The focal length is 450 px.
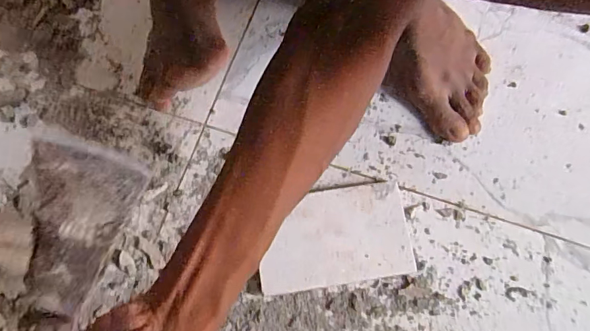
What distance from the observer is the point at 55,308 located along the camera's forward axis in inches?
10.38

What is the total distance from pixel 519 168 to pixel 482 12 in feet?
0.622

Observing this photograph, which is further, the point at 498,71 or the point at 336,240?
the point at 498,71

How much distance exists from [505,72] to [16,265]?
1.583ft

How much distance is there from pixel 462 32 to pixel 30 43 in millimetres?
471

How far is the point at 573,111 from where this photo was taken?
47.2 centimetres

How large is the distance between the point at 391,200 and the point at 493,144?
0.128 meters

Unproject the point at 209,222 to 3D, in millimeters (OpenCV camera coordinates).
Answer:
(-57, 38, 295)

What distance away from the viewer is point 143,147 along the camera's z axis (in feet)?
1.495

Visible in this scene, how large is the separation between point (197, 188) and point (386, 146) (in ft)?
0.647

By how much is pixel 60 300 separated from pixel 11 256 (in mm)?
37

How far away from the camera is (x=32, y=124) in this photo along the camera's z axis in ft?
1.504

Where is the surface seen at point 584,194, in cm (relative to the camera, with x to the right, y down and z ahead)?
(28.8, 2.9, 44.4)

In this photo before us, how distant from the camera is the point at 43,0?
20.05 inches

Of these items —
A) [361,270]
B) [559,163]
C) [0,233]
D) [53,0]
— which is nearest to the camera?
[0,233]

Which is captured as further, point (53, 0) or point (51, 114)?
point (53, 0)

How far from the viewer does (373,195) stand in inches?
17.08

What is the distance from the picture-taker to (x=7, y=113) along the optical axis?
0.459 m

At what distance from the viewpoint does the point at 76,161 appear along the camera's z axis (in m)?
0.257

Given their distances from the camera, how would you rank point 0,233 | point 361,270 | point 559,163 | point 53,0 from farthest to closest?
point 53,0 → point 559,163 → point 361,270 → point 0,233

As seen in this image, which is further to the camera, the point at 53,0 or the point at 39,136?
the point at 53,0

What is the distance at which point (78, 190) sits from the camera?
259 mm

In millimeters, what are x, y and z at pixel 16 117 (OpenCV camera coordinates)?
(-286, -49, 458)
